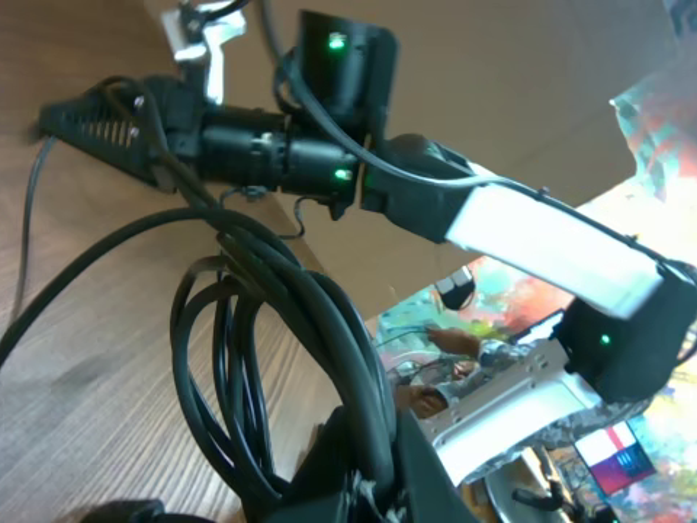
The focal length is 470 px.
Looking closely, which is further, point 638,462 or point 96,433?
point 638,462

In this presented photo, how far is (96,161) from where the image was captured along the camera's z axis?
0.54m

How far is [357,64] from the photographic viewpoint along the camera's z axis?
0.31 meters

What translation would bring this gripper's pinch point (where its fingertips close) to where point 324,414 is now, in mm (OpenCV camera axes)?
(-40, 195, 610)

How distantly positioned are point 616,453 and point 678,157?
1.75 metres

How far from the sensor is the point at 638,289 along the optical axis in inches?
14.48

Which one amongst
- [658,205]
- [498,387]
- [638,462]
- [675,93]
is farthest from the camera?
[638,462]

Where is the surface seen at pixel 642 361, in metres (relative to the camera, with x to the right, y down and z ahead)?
(0.247, 0.083, 0.378)

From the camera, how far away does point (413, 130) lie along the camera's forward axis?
34.69 inches

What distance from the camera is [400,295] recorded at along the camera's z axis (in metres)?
1.03

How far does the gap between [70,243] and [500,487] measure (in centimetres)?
161.9

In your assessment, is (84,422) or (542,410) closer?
(84,422)

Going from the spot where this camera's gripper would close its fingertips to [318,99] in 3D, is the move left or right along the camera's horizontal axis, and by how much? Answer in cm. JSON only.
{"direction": "left", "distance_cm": 2.4}

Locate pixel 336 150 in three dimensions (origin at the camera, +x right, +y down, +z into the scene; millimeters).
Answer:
(-8, -77, 329)

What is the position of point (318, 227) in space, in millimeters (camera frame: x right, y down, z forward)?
(-61, -72, 995)

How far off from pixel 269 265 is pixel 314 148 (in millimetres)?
238

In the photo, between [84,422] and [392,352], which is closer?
[84,422]

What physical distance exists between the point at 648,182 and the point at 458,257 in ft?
6.12

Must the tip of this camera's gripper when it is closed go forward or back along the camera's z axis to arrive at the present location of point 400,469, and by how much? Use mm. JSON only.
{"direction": "back", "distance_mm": 28}

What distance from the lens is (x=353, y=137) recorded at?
0.33m

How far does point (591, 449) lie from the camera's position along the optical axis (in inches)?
107.67

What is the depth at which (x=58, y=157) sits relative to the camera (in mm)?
497

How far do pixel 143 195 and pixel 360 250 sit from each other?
0.50m

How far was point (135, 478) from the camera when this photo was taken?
0.39 meters

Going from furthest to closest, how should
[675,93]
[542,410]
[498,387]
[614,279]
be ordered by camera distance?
[675,93]
[498,387]
[542,410]
[614,279]

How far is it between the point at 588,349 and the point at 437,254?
591 millimetres

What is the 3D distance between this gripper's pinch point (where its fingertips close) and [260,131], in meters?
0.26
